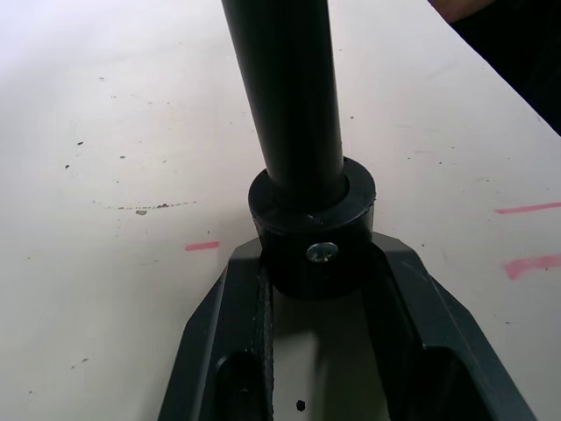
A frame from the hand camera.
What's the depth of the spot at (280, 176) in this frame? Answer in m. The depth is 0.070 meters.
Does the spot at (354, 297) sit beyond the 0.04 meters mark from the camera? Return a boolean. true
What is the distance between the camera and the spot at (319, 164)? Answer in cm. Approximately 6.7 centimeters.
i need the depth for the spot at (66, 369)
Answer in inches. It's 3.5 inches away.
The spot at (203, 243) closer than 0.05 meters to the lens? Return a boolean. false
